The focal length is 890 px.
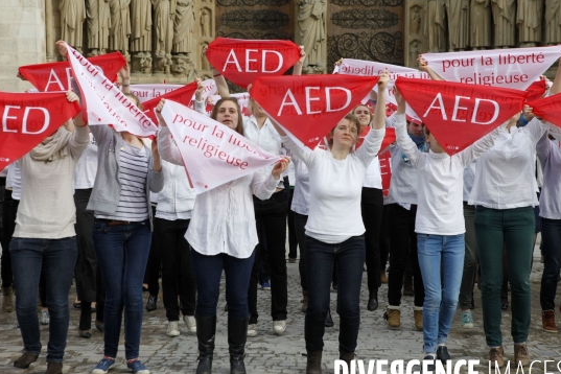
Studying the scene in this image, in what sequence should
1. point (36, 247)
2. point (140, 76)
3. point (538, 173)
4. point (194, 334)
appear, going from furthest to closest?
point (140, 76) → point (538, 173) → point (194, 334) → point (36, 247)

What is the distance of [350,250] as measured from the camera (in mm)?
6269

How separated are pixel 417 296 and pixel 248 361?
1888 mm

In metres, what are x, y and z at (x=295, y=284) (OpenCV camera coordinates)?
(0.17, 1.12, 10.19)

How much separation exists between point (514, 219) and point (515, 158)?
0.47 m

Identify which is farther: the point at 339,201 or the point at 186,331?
the point at 186,331

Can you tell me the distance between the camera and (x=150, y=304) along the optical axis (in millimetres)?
8648

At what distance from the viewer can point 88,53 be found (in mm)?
14510

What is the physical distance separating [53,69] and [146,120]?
207 cm

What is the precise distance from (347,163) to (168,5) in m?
9.32

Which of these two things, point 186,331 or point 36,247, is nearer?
point 36,247

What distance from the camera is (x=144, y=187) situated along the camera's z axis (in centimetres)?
654

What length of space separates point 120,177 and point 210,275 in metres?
0.98

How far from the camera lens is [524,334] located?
661 cm

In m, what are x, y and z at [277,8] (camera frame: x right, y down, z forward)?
(-0.06, -3.29, 16.36)

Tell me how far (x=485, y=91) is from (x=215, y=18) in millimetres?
10402

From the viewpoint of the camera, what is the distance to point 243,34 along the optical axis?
16310mm

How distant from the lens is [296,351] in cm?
700

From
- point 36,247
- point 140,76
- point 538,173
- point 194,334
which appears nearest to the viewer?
point 36,247

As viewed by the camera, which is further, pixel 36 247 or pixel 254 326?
pixel 254 326

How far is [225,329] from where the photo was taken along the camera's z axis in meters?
7.79

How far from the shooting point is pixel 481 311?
8.64 m

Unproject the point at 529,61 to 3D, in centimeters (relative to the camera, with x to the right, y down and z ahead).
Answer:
(213, -108, 757)
